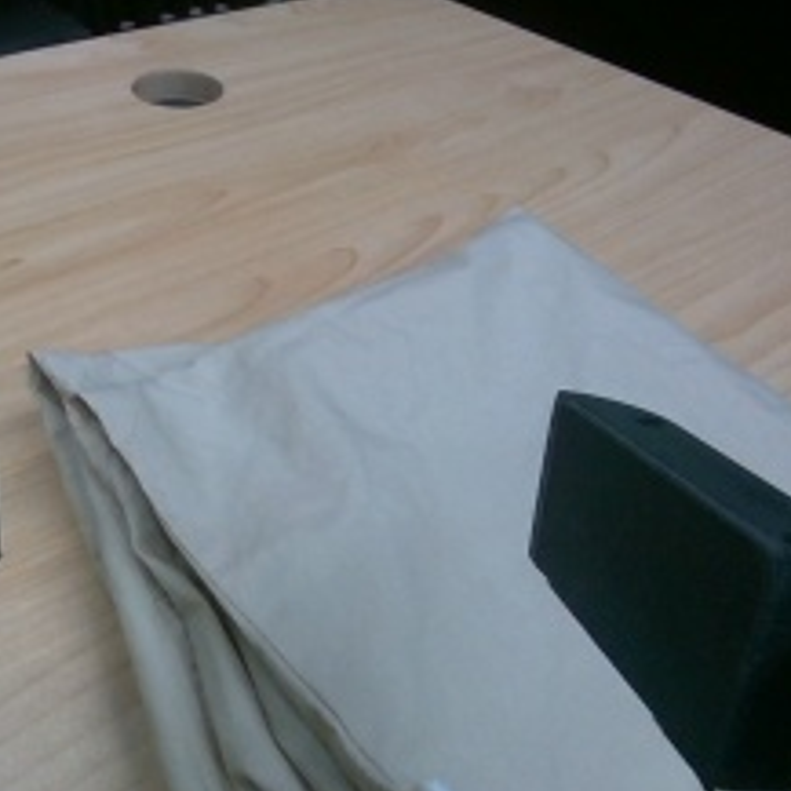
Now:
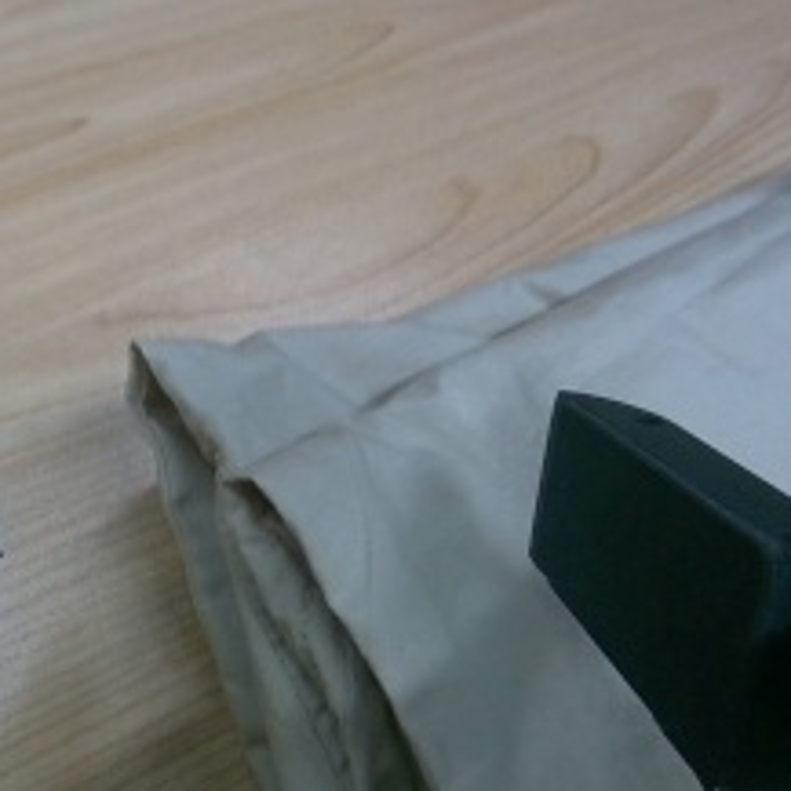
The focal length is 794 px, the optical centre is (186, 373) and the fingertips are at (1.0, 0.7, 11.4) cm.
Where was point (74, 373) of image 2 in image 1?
[7, 396]
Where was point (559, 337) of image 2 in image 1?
[262, 333]
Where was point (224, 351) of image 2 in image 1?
[80, 355]
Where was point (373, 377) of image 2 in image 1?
[162, 362]
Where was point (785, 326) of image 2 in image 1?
[392, 321]
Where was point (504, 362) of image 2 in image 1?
[230, 347]
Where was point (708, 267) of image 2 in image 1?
[355, 296]
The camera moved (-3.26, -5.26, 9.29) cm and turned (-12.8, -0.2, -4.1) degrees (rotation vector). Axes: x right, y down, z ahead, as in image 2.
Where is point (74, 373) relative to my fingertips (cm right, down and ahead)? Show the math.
In image 1: (7, 396)
Lens distortion: small
Without the rotation = (7, 396) rotated by (12.8, 0.2, 4.1) degrees = (12, 204)
Parallax in y = 204 - 373 = -169 px
Pixels from centre = 204 - 373 = -169 px
Depth = (focal length * move down - pixels from centre * move ahead) / parallax = (794 * (-5.26) - (-169) * 9.29) / (-169) = (-4176.44 - (-1570.01)) / (-169) = -2606.43 / (-169) = 15.4 cm
Right of the camera = (x - centre x) * depth / focal length = (74 - 186) * 15.4 / 794 = -2.2 cm
Down from the camera = (y - centre y) * depth / focal length = (373 - 373) * 15.4 / 794 = 0.0 cm
Offset = (right, down, depth) - fingertips = (-2.2, 0.0, 15.4) - (1.0, 0.7, 11.4) = (-3.2, -0.7, 4.0) cm
Between the fingers? no
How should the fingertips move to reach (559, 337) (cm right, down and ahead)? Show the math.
In image 1: (262, 333)
Lens distortion: small
Without the rotation = (262, 333) rotated by (12.8, 0.2, 4.1) degrees = (277, 156)
Parallax in x = 277 - 559 = -282 px
Pixels from centre = 277 - 186 = 91 px
Depth = (focal length * move right - pixels from centre * move ahead) / parallax = (794 * (-3.26) - 91 * 9.29) / (-282) = (-2588.44 - 845.39) / (-282) = -3433.83 / (-282) = 12.2 cm
Right of the camera = (x - centre x) * depth / focal length = (559 - 186) * 12.2 / 794 = 5.7 cm
Down from the camera = (y - centre y) * depth / focal length = (337 - 373) * 12.2 / 794 = -0.6 cm
Offset = (right, down, depth) - fingertips = (5.7, -0.6, 12.2) - (1.0, 0.7, 11.4) = (4.7, -1.3, 0.8) cm
Between the fingers? maybe
